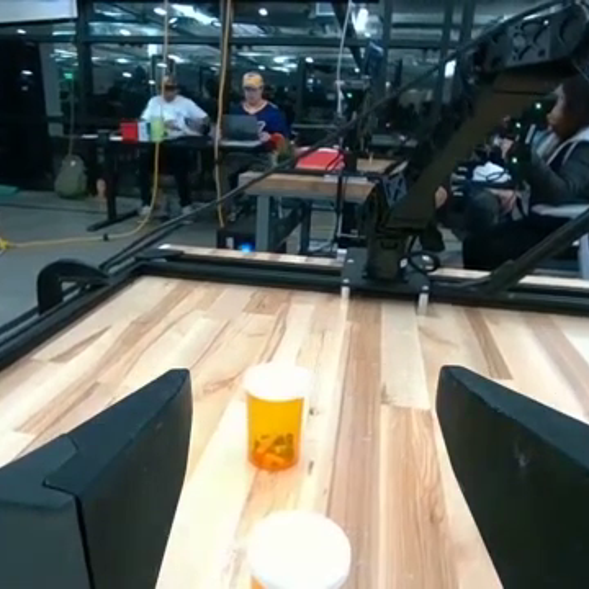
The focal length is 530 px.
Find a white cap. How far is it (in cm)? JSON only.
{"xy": [298, 548], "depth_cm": 23.0}
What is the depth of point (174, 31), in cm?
396.2
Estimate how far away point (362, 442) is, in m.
0.426
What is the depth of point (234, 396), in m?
0.484
